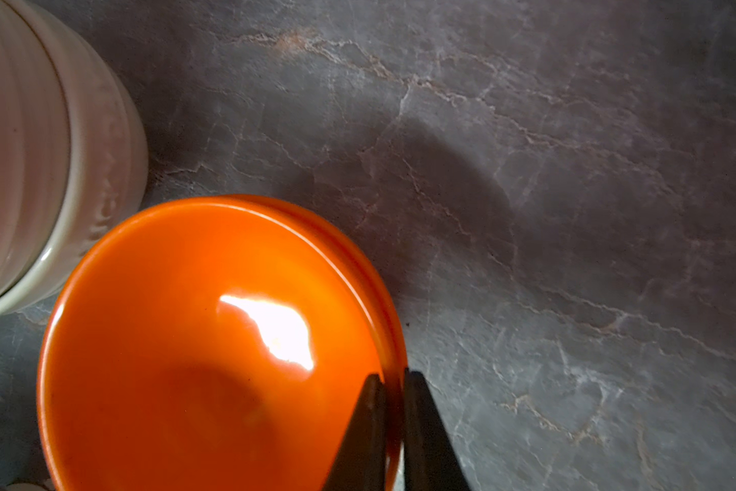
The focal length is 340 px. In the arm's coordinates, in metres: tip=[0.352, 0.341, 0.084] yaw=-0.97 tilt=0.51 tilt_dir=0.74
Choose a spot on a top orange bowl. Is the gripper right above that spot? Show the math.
Top orange bowl: pixel (203, 348)
Going straight down, the gripper lands at: (391, 394)
Error right in the picture ≈ -0.067 m
Error up in the picture ≈ 0.003 m
Picture right, in the arm's axes = (cos(yaw), sin(yaw)) = (cos(-0.97), sin(-0.97)) = (0.565, -0.825)
Picture up, in the arm's axes = (-sin(yaw), cos(yaw)) = (0.825, 0.565)
Move = error right × picture right + error up × picture up = -0.067 × (0.565, -0.825) + 0.003 × (0.825, 0.565) = (-0.035, 0.057) m
Goal = tip + move = (0.352, 0.341) + (-0.035, 0.057) = (0.317, 0.398) m
Length of the move = √((-0.035)² + 0.057²) = 0.067 m
Lined up (within 0.02 m)? 0.067 ≥ 0.02, so no
